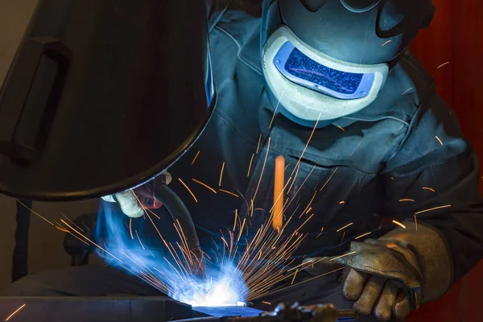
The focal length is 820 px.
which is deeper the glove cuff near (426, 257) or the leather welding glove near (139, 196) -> The glove cuff
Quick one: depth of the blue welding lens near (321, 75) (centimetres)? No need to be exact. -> ~110cm
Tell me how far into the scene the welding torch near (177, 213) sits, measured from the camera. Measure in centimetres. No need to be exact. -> ~98cm
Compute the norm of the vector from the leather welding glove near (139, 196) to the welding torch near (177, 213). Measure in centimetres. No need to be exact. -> ~5cm
